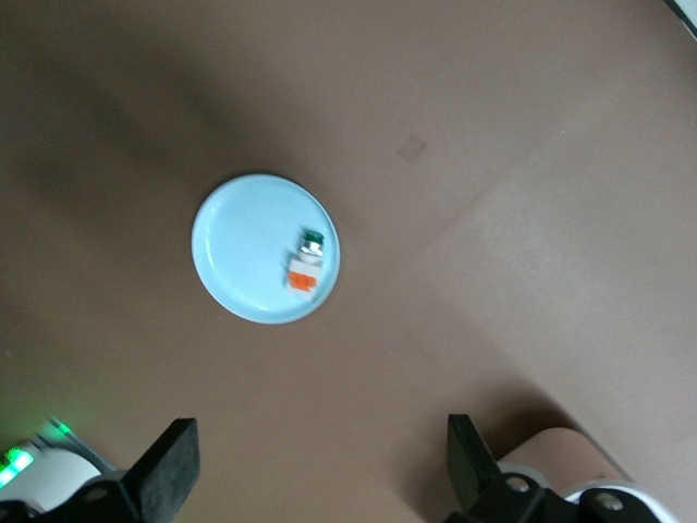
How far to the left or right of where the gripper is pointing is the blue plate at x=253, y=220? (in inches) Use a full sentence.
The arm's lateral step to align the jaws with the blue plate at x=253, y=220 is 4.4 inches to the left.
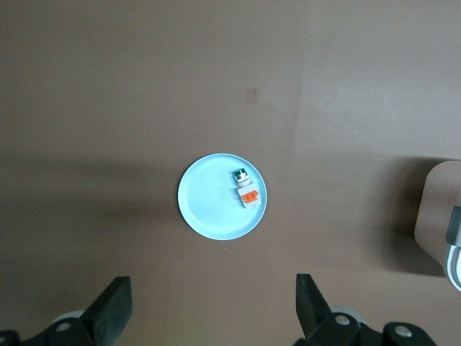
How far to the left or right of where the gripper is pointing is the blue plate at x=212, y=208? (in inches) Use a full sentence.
The arm's lateral step to align the jaws with the blue plate at x=212, y=208 is 1.4 inches to the left.
